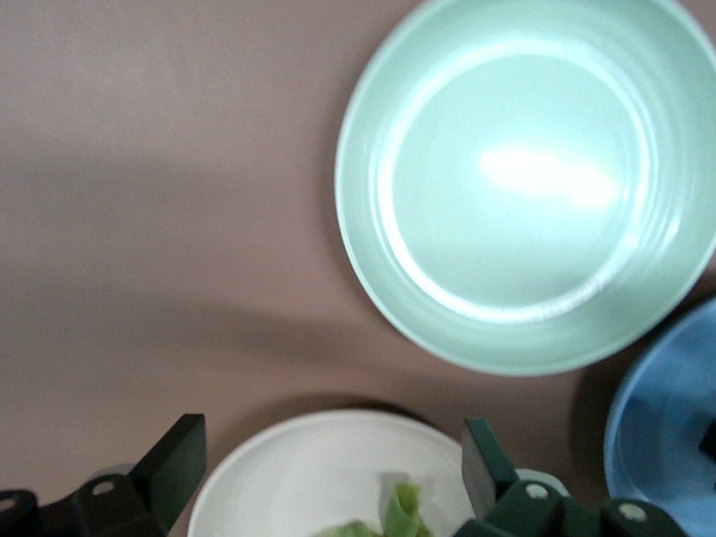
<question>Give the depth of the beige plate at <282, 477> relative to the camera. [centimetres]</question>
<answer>approximately 27.0 centimetres</answer>
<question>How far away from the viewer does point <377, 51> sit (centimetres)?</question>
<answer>approximately 22.5 centimetres</answer>
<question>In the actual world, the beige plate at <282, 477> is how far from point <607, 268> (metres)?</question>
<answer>approximately 0.230 metres</answer>
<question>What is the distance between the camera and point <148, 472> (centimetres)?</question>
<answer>approximately 11.5 centimetres</answer>
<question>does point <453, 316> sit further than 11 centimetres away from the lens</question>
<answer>yes</answer>
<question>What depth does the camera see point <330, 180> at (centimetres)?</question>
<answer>approximately 23.9 centimetres</answer>
